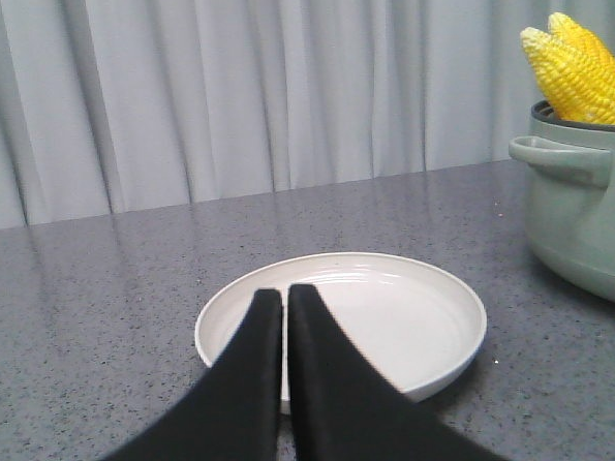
### Give the straight-line distance between the white plate located at column 411, row 316 and the tool tip.
11.1 inches

### Which way to the corn located at column 584, row 89 from the tool tip, left or right?
right

### Report the distance the corn located at column 584, row 89 lies ahead of the fingertips along the gripper's heading.
10.1 inches

